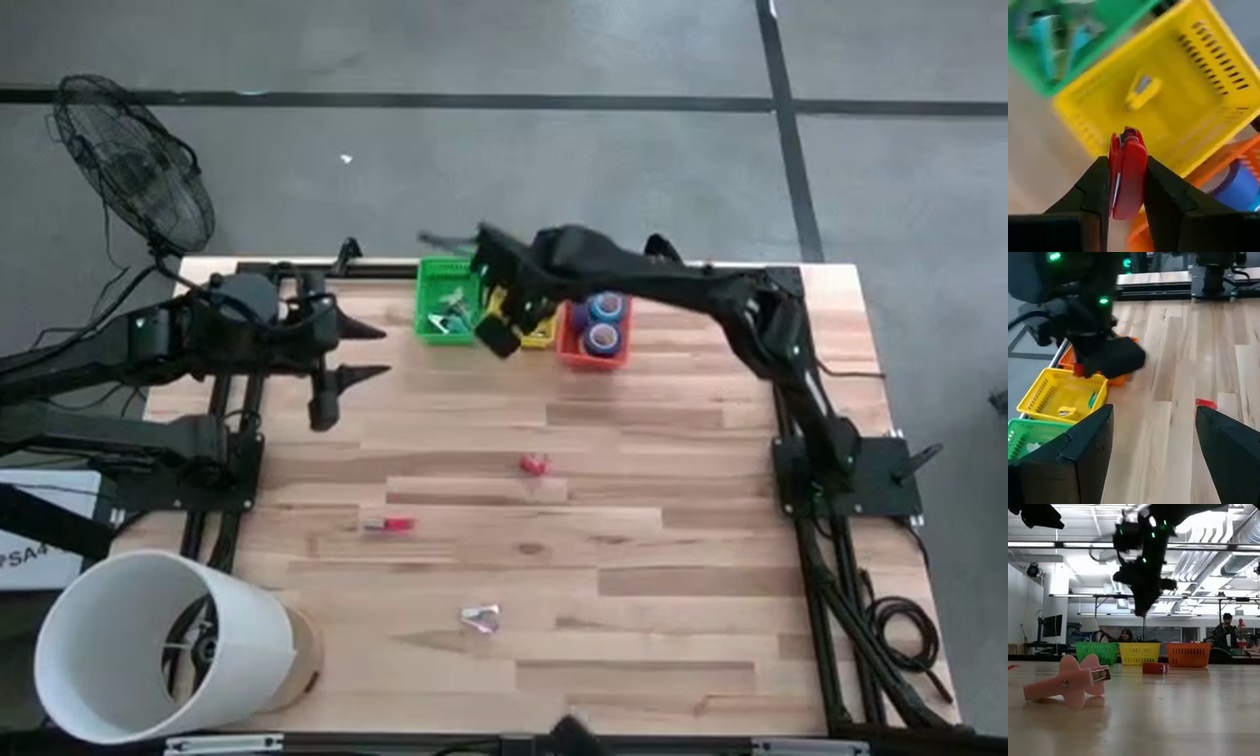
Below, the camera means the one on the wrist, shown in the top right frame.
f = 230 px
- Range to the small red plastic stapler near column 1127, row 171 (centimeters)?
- 9.0 centimeters
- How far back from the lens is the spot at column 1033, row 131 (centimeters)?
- 21.6 centimeters
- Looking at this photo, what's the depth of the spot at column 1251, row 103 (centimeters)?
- 21.3 centimeters
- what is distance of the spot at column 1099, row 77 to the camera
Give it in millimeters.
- 193 millimeters
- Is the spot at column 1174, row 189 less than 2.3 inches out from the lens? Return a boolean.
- false
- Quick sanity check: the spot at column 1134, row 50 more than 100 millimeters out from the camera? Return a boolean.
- true
